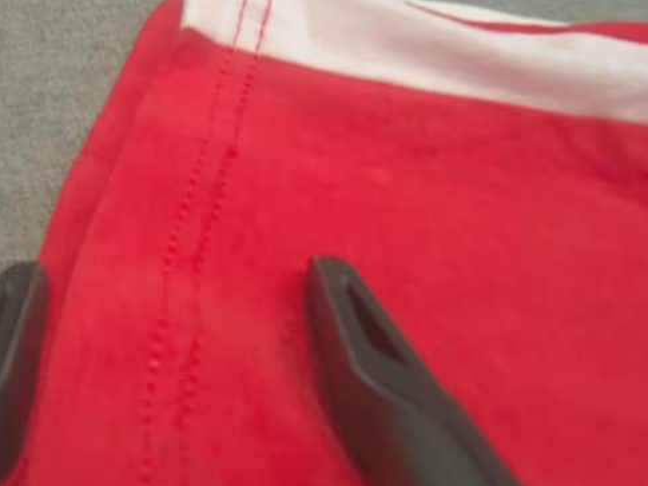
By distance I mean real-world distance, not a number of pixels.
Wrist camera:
Kindly provide the distance between point 46,14 and point 406,19. Reply in plain English.
=> The distance of point 46,14 from point 406,19 is about 7.6cm.
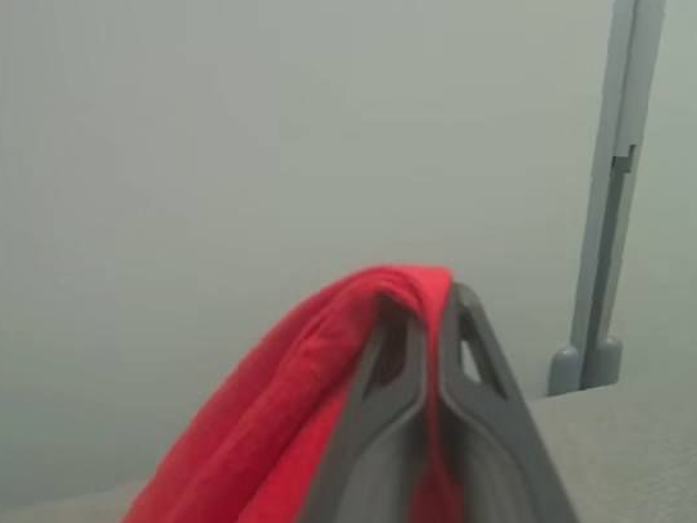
Kindly provide the distance between point 31,435 and point 74,406. Reply in plain English.
=> The distance of point 31,435 from point 74,406 is about 4.7cm.
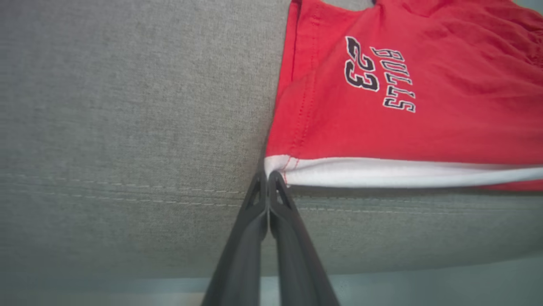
Kindly provide the distance between point 371,129 and the garment at 382,106. Reply in plain English.
=> The distance of point 371,129 from the garment at 382,106 is about 2.2cm.
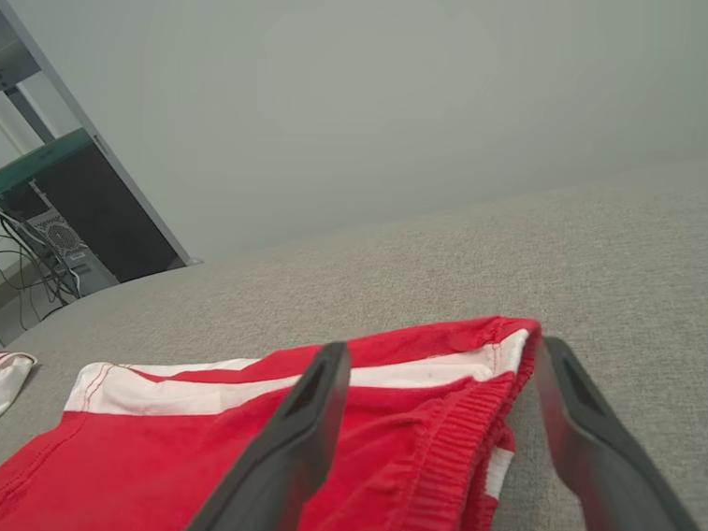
Kindly provide the distance between point 523,518 and the garment at 118,472. Reply in plain English.
=> The distance of point 523,518 from the garment at 118,472 is about 21.8cm.
